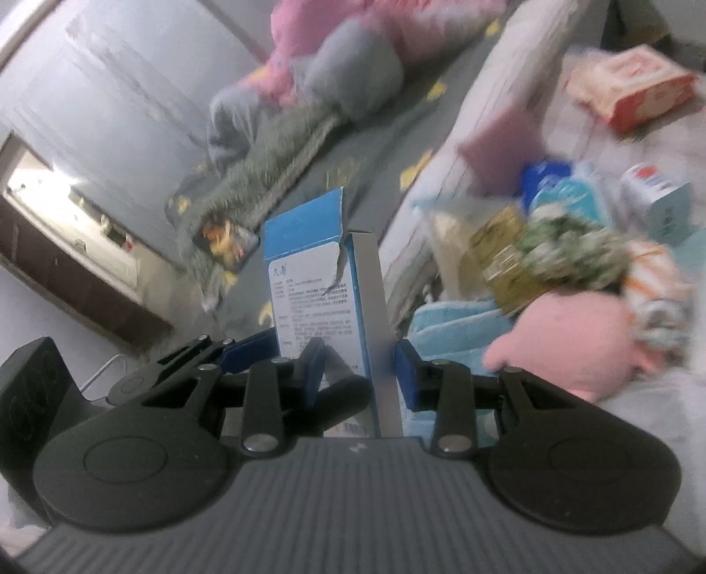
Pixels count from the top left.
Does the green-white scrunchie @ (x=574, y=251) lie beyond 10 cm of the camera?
Yes

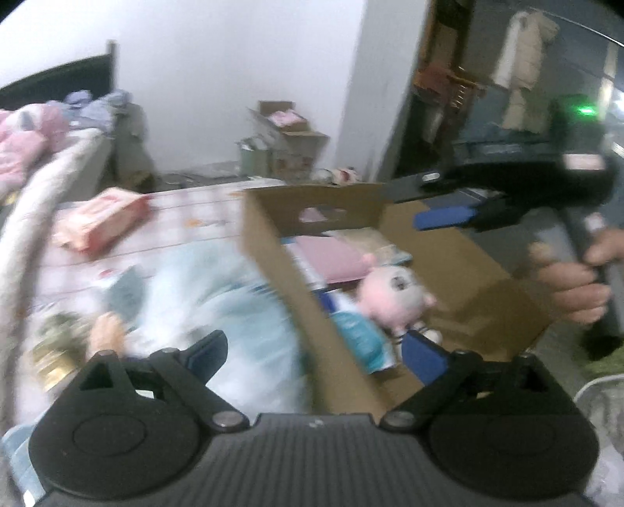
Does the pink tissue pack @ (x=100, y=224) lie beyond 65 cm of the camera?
No

